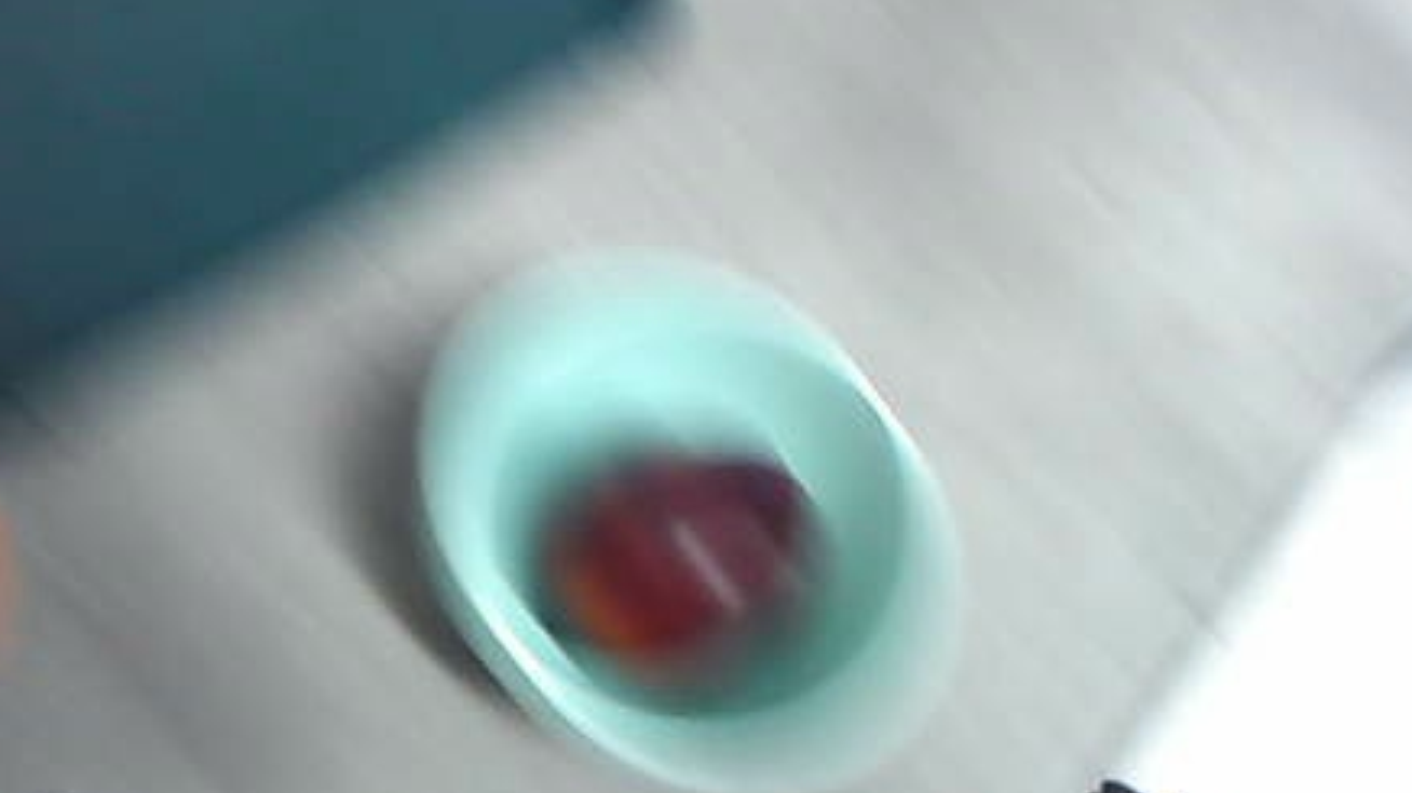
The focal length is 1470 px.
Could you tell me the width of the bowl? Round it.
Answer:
about 16 centimetres
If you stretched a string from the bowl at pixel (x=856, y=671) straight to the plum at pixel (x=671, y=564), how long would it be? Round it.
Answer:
about 5 centimetres
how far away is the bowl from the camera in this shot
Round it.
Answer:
about 35 centimetres
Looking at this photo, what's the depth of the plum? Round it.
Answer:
about 33 centimetres
